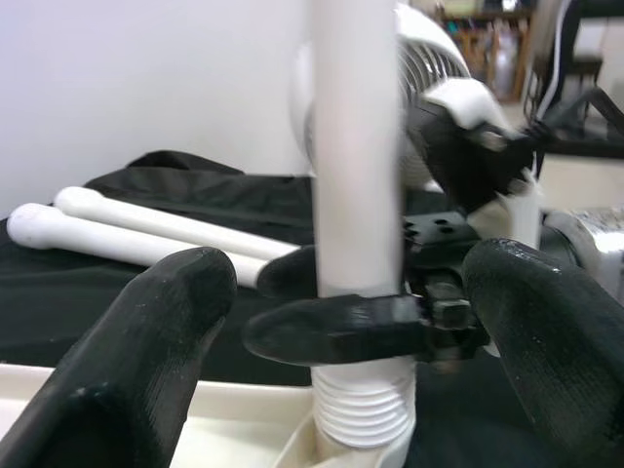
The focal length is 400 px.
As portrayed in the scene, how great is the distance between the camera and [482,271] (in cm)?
9.1

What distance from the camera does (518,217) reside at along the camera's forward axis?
16.0cm

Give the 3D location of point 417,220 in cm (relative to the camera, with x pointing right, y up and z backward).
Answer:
(5.0, 0.6, -18.6)

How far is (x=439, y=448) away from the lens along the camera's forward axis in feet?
0.68

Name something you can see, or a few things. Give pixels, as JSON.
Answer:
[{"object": "ribbed thread", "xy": [364, 409]}]

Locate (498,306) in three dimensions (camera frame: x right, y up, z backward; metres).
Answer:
(0.040, -0.016, -0.085)

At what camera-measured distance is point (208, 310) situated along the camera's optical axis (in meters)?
0.08

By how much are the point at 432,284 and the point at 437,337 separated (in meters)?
0.02

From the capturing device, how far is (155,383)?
6.2 cm

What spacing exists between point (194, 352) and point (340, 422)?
0.411 ft

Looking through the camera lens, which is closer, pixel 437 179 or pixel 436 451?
pixel 437 179

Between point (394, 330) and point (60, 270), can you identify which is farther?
point (60, 270)

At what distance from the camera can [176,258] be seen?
3.39 inches

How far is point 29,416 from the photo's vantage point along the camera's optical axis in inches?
2.24

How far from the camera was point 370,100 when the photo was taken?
0.15m

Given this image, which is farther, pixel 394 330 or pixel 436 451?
pixel 436 451

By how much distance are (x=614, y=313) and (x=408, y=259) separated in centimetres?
10.6

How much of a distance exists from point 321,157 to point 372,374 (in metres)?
0.10
